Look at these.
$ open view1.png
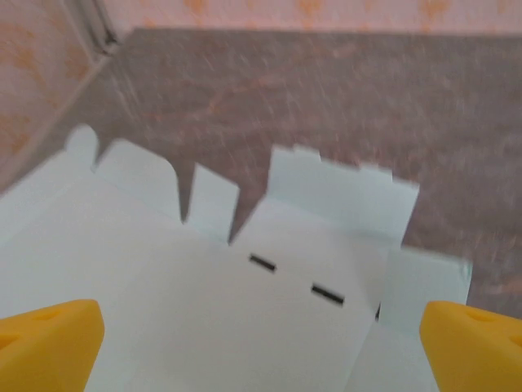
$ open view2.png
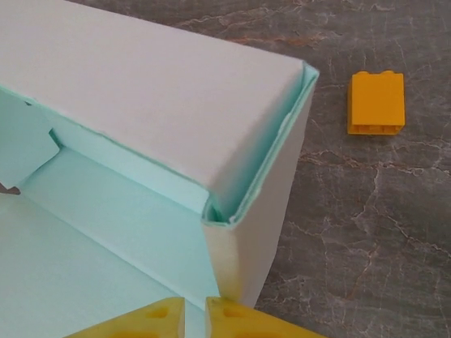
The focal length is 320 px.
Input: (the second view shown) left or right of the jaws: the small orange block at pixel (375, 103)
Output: The answer is right.
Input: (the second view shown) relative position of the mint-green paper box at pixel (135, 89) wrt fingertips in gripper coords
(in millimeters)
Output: Head 14 mm to the left, 62 mm up and 5 mm forward.
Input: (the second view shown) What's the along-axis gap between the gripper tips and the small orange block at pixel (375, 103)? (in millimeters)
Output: 146 mm more.
